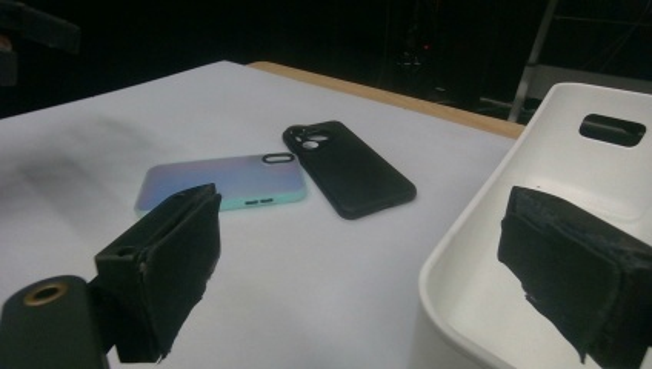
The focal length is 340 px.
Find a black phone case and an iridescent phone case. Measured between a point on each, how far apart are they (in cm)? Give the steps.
Black phone case: at (348, 166), depth ~ 32.5 cm
Iridescent phone case: at (223, 182), depth ~ 31.0 cm
Difference across the image ~ 11.7 cm
Depth difference = 32.5 - 31.0 = 1.5 cm
Distance = sqrt(difference across the image**2 + depth difference**2) = sqrt(11.7**2 + 1.5**2) = 11.8 cm
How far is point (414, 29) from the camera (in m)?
1.91
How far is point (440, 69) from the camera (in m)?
2.01
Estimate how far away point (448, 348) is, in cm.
9.7
